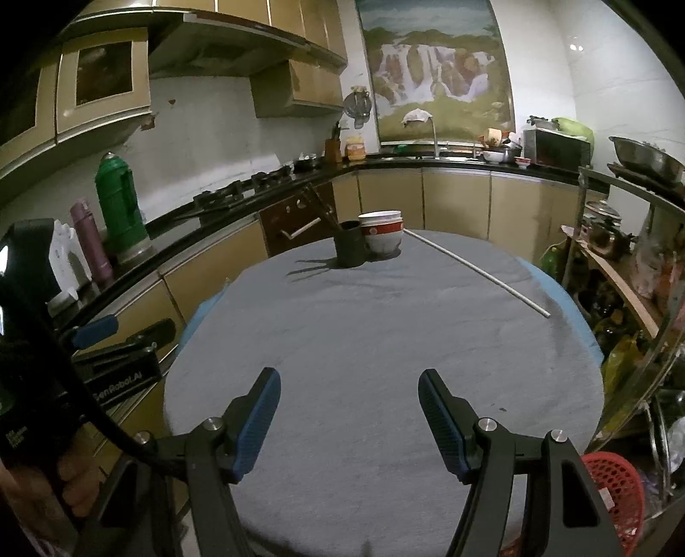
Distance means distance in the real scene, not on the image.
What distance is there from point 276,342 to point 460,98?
2.110 meters

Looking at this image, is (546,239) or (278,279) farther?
(546,239)

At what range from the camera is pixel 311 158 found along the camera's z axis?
1702 millimetres

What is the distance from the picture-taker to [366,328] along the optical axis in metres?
0.453

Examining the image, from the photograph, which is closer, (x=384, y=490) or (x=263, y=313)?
(x=384, y=490)

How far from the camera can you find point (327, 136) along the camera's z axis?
1.904 metres

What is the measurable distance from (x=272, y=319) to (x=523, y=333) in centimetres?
47.2

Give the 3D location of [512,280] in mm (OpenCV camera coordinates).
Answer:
(374, -46, 511)

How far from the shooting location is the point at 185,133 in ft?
3.047

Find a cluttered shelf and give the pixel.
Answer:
(621, 274)

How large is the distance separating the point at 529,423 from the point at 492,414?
56 mm

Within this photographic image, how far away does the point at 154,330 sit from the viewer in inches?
5.45

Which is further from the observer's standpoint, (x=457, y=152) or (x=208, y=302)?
(x=457, y=152)

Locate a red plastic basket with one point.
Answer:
[617, 493]

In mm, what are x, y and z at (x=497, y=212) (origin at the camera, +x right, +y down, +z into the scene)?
(905, -534, 1329)

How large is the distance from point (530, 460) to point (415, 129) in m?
2.188

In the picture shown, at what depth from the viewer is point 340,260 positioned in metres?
0.664

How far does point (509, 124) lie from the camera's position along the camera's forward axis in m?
1.368

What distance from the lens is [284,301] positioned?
1.841 feet
